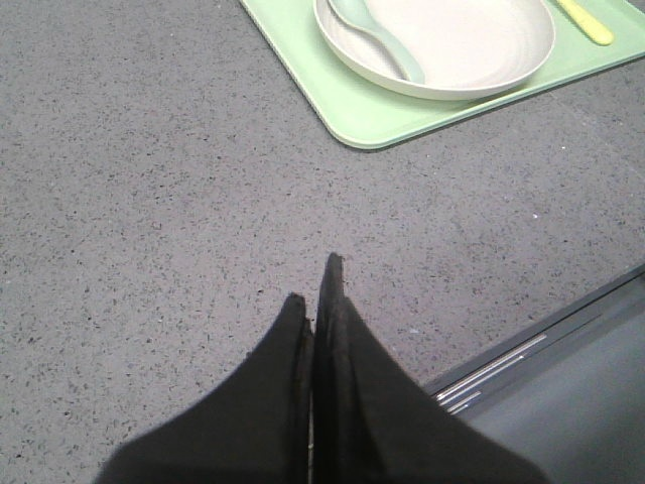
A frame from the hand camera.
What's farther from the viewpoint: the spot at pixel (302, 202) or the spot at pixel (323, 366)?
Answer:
the spot at pixel (302, 202)
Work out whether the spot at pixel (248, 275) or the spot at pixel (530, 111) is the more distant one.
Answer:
the spot at pixel (530, 111)
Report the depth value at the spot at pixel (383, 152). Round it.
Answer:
40cm
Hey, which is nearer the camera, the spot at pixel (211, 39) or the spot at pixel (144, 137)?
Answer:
the spot at pixel (144, 137)
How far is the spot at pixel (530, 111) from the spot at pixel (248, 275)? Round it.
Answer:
28cm
